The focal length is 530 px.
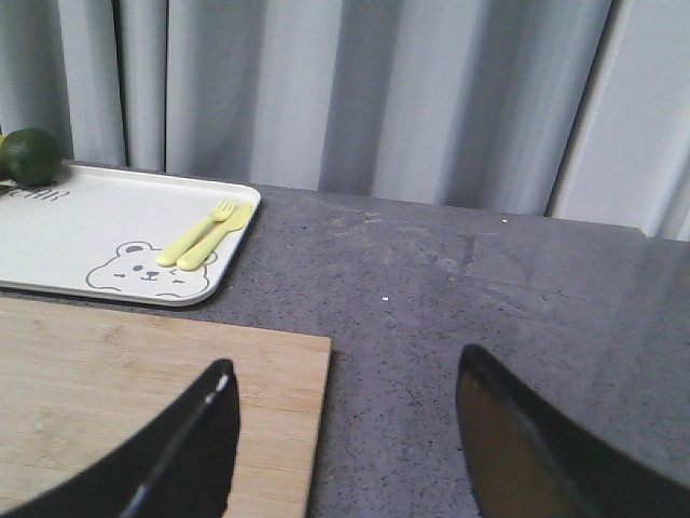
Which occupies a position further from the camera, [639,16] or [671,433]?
[639,16]

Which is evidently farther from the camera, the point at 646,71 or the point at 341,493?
the point at 646,71

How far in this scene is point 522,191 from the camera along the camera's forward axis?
2.444ft

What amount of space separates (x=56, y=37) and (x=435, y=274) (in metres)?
0.582

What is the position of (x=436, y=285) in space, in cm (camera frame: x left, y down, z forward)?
(-10.0, 4.1, 56.4)

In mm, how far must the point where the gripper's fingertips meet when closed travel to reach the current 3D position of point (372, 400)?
307

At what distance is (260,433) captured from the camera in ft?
1.161

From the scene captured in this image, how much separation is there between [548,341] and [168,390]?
33.7 cm

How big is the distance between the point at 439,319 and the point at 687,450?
21.5 cm

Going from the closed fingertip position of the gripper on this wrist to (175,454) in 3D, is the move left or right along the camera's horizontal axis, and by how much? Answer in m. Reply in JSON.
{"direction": "left", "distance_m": 0.027}

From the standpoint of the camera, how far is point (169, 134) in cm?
74.4

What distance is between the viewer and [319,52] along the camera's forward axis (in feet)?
2.241

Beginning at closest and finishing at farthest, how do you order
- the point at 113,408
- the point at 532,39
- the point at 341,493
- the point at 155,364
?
the point at 341,493 < the point at 113,408 < the point at 155,364 < the point at 532,39

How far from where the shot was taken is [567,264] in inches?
24.77

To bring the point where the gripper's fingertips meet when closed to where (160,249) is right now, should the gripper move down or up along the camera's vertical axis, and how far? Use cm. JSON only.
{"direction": "up", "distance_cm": 2.9}

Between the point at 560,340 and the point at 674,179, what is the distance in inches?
13.21

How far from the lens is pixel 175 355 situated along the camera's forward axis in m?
0.409

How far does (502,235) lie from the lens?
679 millimetres

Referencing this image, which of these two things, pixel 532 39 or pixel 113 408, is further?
pixel 532 39

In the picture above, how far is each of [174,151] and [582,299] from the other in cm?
56.2

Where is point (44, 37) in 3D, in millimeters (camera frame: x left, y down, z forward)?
(398, -280, 718)

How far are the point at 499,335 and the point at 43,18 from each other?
69.4cm

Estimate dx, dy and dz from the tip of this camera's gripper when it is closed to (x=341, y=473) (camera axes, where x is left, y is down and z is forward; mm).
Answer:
(3, 117, 234)

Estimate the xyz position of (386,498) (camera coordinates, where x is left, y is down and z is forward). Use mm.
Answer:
(-28, 159, 339)

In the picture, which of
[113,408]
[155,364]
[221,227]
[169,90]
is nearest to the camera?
[113,408]

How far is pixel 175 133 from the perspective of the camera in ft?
2.432

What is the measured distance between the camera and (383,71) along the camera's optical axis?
0.692 metres
